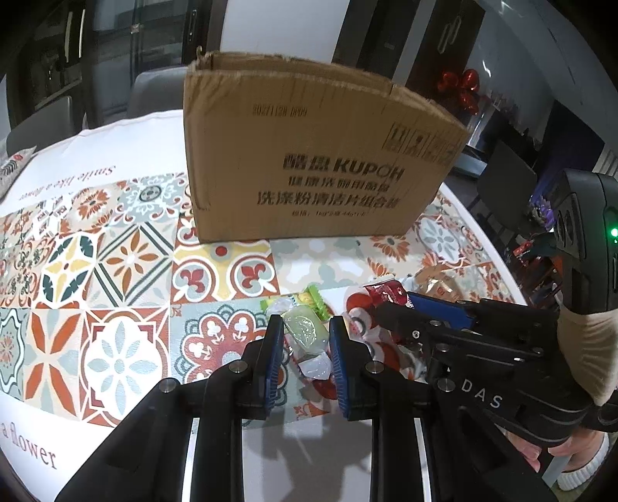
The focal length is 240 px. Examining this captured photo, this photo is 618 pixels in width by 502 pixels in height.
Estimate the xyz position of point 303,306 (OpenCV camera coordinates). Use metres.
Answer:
(-0.002, 0.025, 0.138)

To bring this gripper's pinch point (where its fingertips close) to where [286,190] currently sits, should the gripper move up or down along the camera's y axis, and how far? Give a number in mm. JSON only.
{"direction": "up", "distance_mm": 89}

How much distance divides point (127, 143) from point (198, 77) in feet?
1.159

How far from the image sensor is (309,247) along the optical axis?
0.226 m

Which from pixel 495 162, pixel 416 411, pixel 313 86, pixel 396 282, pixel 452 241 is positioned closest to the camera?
pixel 416 411

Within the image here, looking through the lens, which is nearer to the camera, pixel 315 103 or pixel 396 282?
pixel 315 103

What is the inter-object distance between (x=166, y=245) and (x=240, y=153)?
0.118m

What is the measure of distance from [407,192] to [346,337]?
0.161 m

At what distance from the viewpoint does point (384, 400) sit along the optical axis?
6.2 cm

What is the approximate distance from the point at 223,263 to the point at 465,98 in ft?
8.749

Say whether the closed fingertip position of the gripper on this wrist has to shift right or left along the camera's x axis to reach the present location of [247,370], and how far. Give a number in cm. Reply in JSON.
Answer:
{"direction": "left", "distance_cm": 2.1}

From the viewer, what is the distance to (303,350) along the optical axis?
124 mm

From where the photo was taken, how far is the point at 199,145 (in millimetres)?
123

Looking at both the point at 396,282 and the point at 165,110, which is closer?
the point at 396,282

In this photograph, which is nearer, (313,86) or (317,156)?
(313,86)

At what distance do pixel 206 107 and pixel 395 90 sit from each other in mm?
248

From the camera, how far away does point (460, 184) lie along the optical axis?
228.5cm

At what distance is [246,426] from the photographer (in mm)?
125

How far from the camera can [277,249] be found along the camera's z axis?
21.7 centimetres

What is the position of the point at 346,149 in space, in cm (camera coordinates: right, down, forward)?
(2.8, -7.9, 15.1)

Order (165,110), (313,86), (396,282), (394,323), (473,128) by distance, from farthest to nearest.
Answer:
(473,128), (165,110), (396,282), (394,323), (313,86)

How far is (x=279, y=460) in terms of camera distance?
0.373 feet

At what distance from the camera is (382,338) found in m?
0.183

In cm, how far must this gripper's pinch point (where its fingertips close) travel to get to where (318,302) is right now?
5.0

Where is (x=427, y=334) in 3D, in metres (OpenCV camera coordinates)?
(0.061, 0.036, 0.105)

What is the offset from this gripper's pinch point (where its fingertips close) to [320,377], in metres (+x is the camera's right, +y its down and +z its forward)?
(0.009, 0.035, 0.002)

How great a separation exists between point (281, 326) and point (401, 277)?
0.525ft
